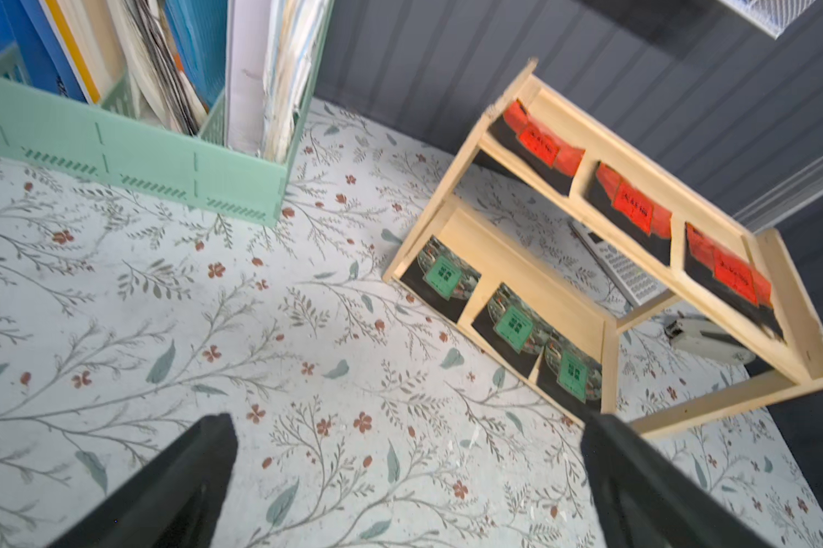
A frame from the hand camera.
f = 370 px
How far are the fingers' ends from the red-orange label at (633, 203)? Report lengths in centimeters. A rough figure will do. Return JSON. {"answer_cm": 31}
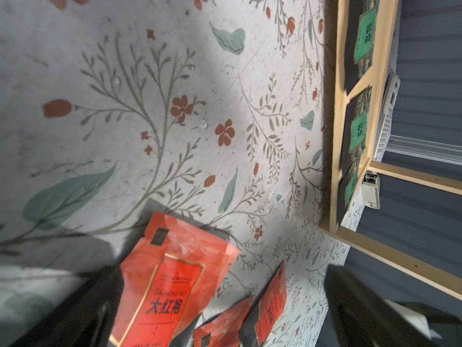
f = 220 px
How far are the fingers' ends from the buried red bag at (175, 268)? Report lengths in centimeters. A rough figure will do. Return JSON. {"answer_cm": 4}
